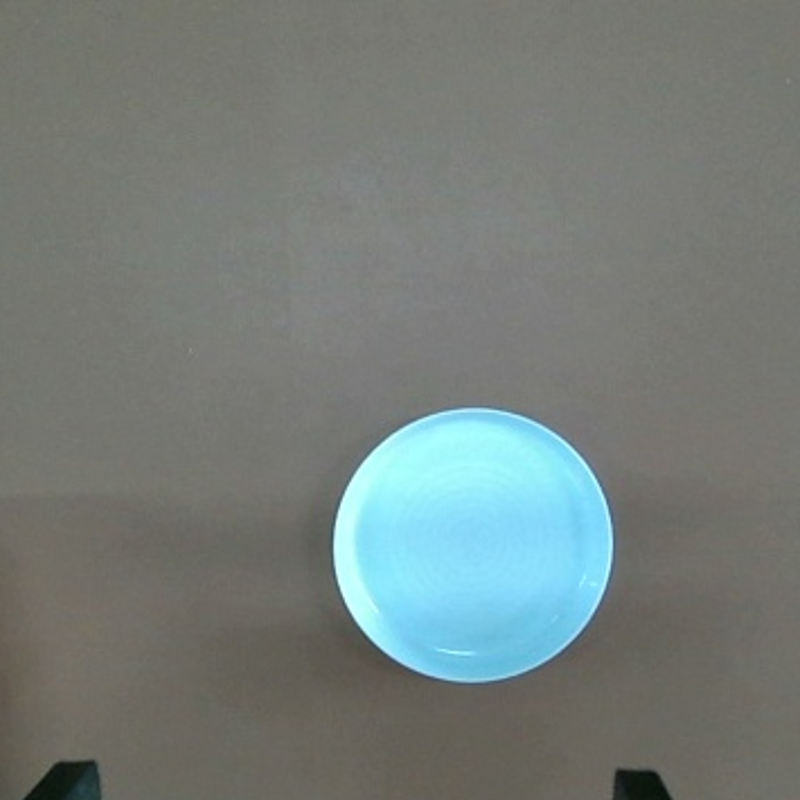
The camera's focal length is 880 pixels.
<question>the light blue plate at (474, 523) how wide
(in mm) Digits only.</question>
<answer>185</answer>
